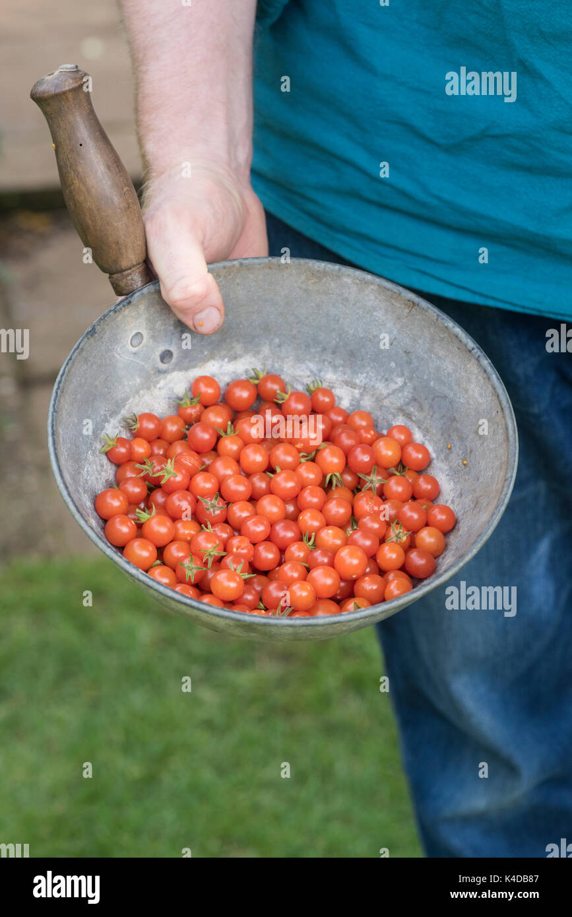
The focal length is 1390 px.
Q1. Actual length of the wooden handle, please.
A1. 12.0 centimeters

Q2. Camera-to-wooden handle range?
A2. 71.8 centimeters

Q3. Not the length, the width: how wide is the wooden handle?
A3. 3.3 centimeters

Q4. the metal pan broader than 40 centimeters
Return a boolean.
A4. false

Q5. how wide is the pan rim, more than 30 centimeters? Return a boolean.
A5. false

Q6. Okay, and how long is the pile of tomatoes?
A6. 18.8 centimeters

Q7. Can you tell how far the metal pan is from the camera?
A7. 80.4 centimeters

